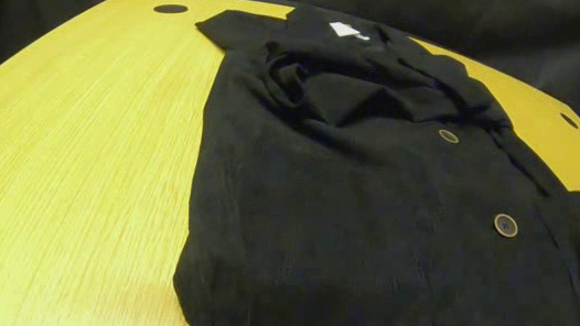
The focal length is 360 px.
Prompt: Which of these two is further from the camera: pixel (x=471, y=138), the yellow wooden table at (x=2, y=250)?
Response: Pixel (x=471, y=138) lies farther out.

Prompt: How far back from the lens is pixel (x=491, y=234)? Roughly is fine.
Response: Close to 213 millimeters.

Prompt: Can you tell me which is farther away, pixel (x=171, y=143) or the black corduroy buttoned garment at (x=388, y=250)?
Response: That's pixel (x=171, y=143).

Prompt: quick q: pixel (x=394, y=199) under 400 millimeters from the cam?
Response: yes

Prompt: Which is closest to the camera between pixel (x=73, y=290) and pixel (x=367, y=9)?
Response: Pixel (x=73, y=290) is closest.

